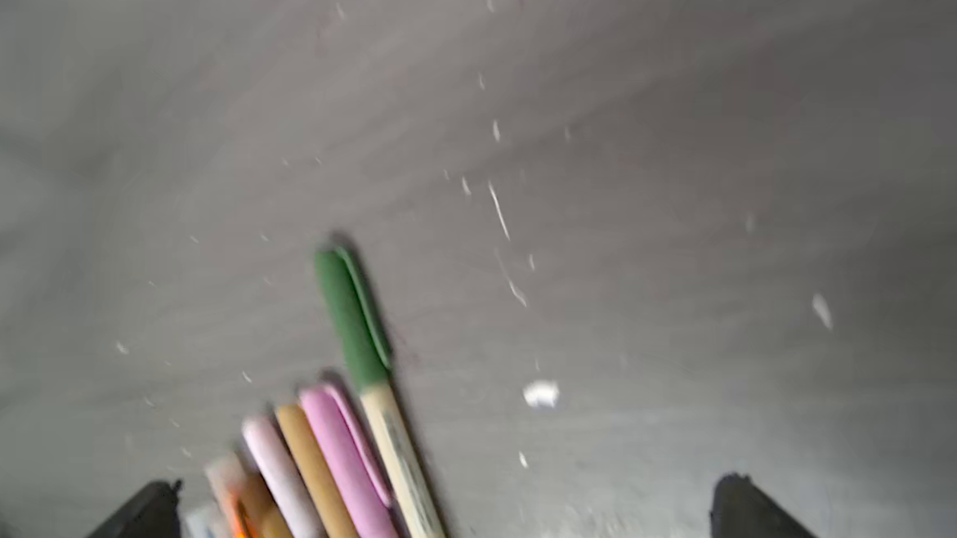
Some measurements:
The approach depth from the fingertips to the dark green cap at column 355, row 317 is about 11.5 cm.
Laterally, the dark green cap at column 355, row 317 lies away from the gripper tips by 3.8 cm to the left.
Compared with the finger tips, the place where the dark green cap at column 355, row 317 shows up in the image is higher.
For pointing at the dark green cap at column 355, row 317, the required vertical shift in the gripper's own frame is down.
